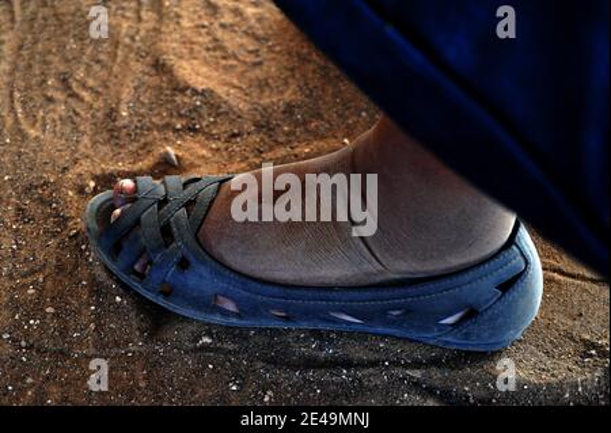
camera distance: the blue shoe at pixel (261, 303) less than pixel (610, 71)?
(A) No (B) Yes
A
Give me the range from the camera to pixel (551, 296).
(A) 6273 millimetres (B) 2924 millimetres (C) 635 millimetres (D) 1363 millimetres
C
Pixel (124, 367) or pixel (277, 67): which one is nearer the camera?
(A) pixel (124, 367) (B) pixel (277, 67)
A
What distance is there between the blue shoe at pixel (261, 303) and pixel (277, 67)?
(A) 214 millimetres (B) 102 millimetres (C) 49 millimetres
A
